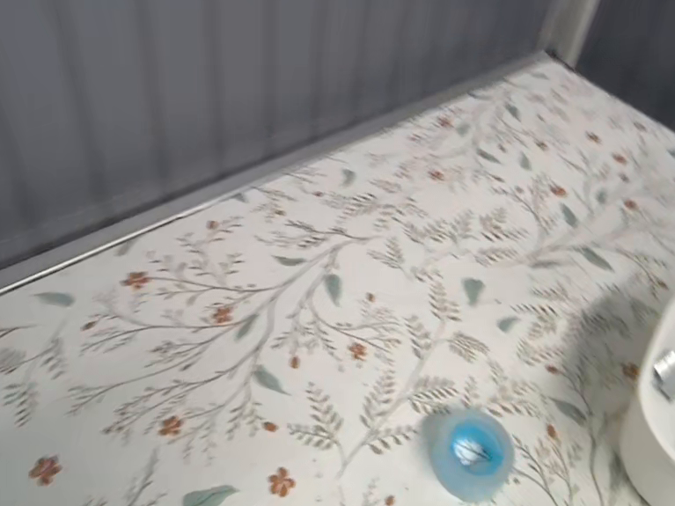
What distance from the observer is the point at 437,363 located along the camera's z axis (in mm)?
449

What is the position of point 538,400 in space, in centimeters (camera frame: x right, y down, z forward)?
(14.9, 10.1, 43.3)

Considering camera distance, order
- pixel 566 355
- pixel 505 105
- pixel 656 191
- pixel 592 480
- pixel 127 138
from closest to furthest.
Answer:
pixel 592 480, pixel 566 355, pixel 127 138, pixel 656 191, pixel 505 105

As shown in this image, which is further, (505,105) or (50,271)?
(505,105)

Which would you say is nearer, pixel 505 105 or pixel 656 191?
pixel 656 191

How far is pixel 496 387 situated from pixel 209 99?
33.5 centimetres

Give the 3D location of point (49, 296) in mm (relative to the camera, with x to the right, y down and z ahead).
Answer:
(-216, 30, 463)

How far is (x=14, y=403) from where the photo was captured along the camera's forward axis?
1.325ft

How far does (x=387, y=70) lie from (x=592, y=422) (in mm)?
410

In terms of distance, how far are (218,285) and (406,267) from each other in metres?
0.158

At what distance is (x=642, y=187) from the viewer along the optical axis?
0.614 metres

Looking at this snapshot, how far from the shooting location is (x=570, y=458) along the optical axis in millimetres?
405

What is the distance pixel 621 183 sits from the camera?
61.7 centimetres

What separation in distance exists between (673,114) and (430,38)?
0.352 meters

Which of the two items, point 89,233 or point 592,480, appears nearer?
point 592,480

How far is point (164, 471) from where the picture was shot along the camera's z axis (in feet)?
1.250

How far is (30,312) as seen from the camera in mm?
452

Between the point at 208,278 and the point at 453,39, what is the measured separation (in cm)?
42.1

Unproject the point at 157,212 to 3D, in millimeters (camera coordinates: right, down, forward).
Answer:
(-160, -35, 542)

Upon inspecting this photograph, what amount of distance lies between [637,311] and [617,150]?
231 mm

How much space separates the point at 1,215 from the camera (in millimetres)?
476

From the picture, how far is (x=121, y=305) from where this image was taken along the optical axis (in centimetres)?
46.1

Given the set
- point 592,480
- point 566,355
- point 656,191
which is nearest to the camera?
point 592,480
